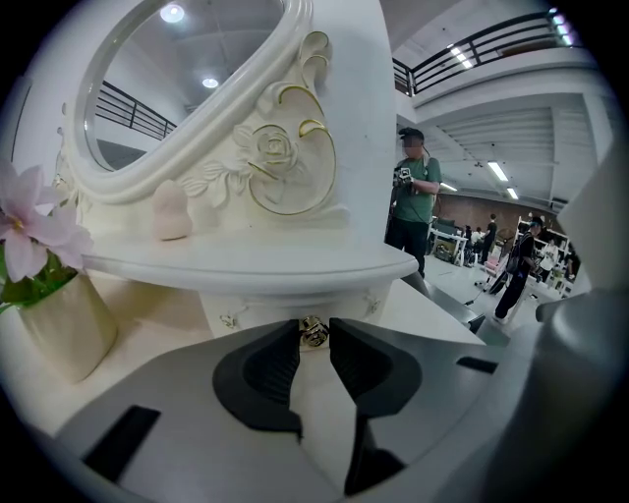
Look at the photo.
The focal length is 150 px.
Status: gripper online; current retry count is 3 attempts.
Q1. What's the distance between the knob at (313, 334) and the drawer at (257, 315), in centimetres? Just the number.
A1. 4.2

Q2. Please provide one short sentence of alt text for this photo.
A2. A gripper reaches toward a small ornate knob on a white vanity with a carved mirror frame, while people stand in the large room behind it.

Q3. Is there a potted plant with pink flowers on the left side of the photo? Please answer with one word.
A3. Yes

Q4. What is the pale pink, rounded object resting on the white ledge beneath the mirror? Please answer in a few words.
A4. Apparently a makeup sponge

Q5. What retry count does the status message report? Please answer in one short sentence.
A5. The status message reports a retry count of 3 attempts.

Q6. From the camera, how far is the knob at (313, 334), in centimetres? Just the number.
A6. 10.0

